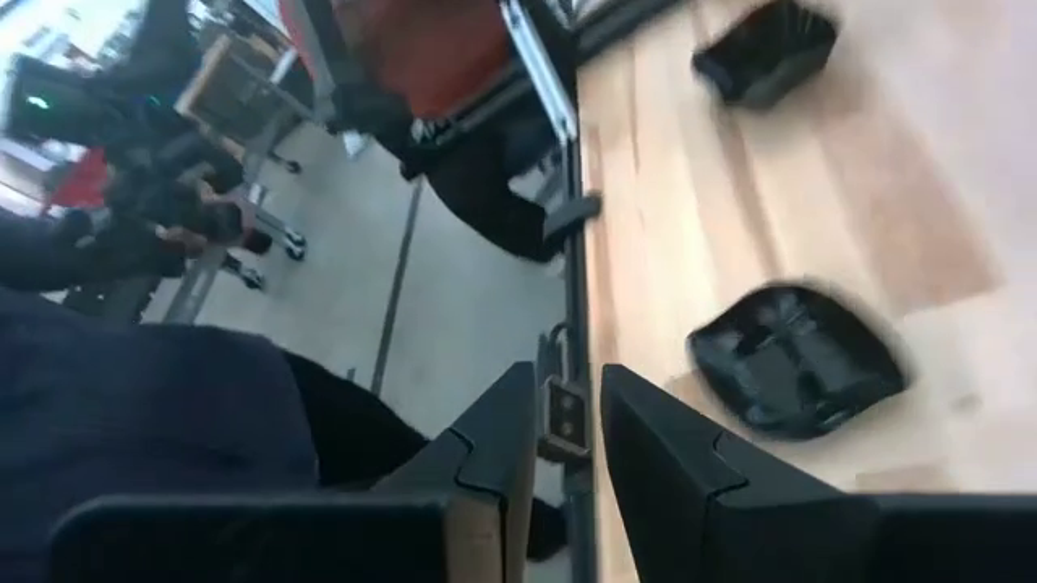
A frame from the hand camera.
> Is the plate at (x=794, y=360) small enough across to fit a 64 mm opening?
no
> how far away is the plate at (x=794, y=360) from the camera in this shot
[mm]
283 mm
